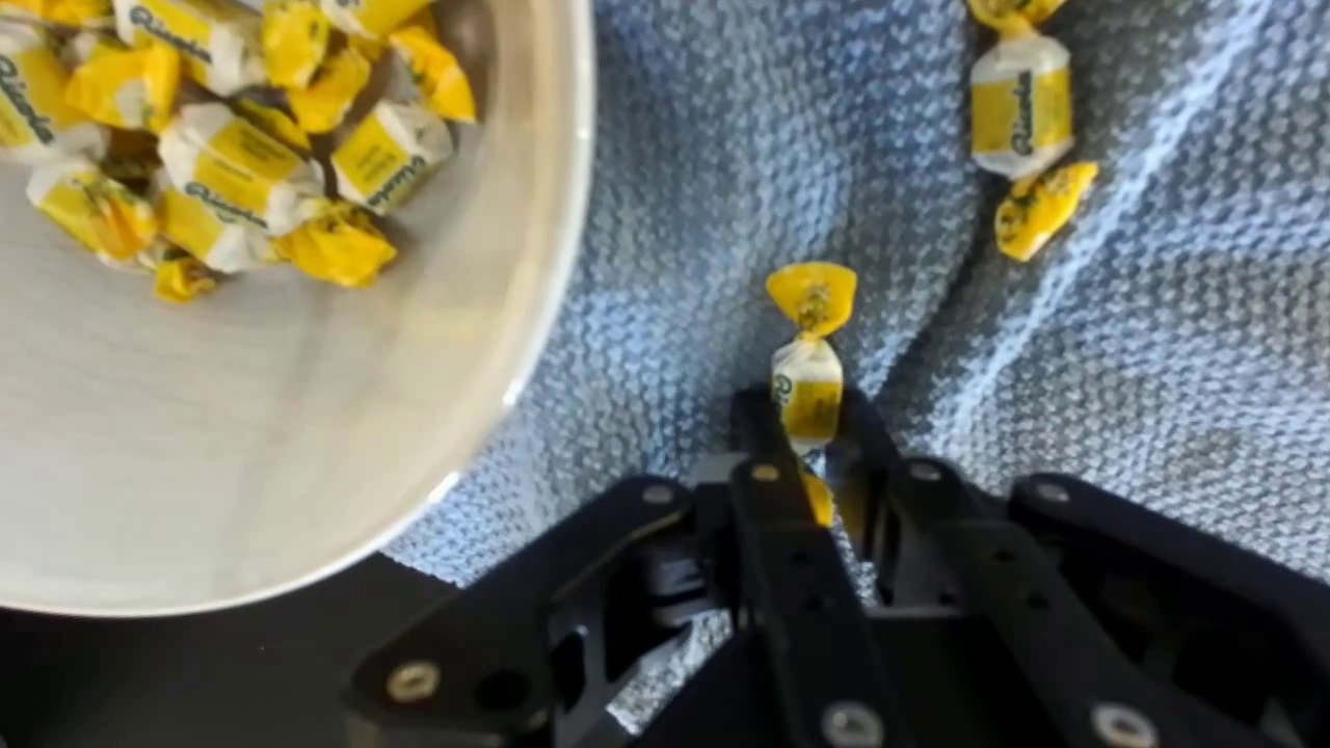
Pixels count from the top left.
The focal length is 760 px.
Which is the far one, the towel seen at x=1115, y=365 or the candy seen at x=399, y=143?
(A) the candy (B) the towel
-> (B) the towel
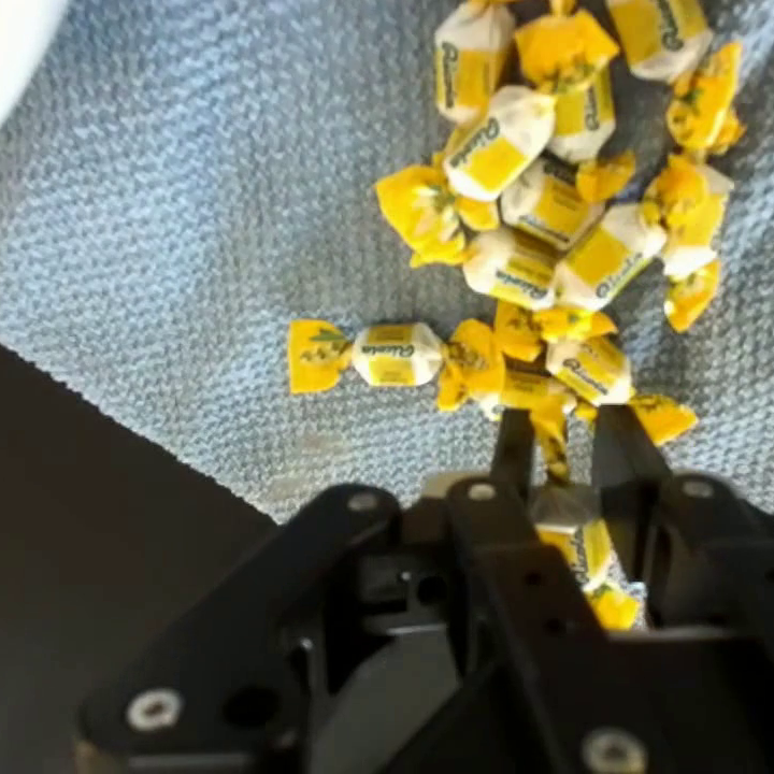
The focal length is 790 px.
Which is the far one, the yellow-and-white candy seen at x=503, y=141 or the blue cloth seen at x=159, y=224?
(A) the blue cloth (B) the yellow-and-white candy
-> (A) the blue cloth
